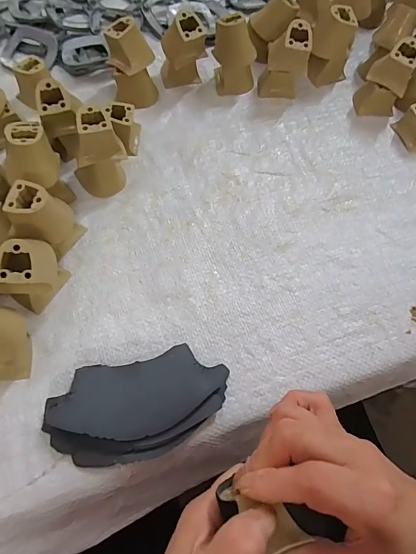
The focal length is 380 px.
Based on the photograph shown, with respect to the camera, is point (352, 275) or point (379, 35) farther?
point (379, 35)

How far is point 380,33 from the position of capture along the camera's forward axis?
0.444m

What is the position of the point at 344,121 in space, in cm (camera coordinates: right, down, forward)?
(15.4, -17.6, 43.4)

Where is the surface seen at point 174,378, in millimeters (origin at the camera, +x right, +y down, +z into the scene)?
(-25, 76, 288)

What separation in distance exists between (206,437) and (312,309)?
0.140 metres

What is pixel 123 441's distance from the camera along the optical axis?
10.64 inches

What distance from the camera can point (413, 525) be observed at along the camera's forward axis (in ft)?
0.607

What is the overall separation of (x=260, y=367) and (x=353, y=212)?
0.608 feet

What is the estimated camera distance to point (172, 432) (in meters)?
0.280

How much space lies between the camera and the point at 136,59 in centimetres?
39.4

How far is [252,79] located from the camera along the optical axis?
44.9cm

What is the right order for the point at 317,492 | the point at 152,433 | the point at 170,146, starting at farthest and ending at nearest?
the point at 170,146 → the point at 152,433 → the point at 317,492

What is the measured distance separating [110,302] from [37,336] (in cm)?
6.4

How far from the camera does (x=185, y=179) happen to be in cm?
38.9

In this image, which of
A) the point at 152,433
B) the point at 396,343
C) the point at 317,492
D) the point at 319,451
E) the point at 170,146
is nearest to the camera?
the point at 317,492

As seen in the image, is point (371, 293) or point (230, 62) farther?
point (230, 62)

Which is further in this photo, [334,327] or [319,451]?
[334,327]

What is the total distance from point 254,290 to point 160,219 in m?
0.113

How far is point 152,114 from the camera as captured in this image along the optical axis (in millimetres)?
426

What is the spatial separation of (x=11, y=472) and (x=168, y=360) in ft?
0.442

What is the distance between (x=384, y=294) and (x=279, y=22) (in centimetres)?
32.2

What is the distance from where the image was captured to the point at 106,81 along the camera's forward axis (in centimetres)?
44.0

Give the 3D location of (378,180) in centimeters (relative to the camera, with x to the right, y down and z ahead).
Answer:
(17.8, -10.1, 40.0)
